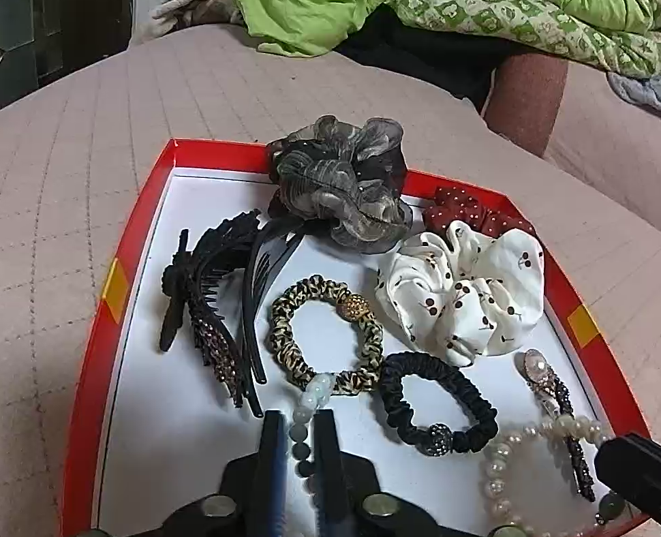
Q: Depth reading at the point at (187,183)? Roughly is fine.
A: That's 268 mm.
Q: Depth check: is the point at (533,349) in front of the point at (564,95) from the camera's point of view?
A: yes
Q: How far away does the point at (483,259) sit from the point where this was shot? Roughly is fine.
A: Around 195 mm.
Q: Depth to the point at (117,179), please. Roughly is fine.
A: The camera is 265 mm from the point at (117,179).
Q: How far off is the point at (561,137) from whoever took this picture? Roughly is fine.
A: The depth is 579 mm.
